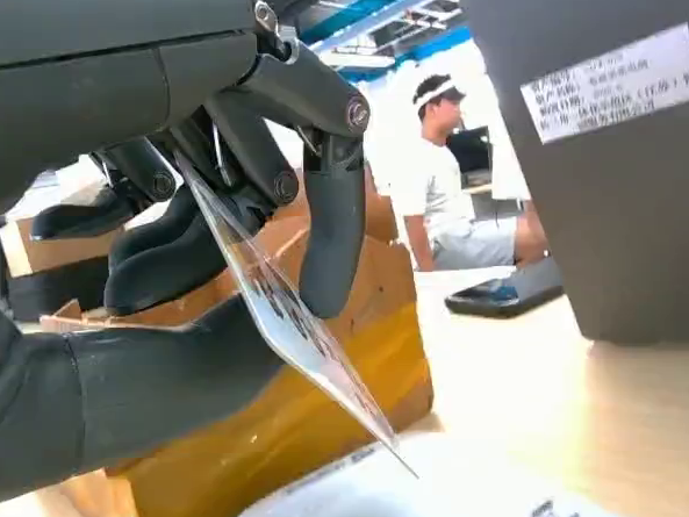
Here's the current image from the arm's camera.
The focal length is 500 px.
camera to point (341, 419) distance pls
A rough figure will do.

231 millimetres.

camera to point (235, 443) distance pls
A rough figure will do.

193 millimetres.

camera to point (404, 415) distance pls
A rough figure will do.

264 millimetres.

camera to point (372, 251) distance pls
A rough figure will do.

246 millimetres.

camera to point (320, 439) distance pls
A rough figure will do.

223 millimetres.

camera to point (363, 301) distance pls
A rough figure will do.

242 millimetres.

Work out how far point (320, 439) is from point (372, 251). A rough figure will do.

91 millimetres.

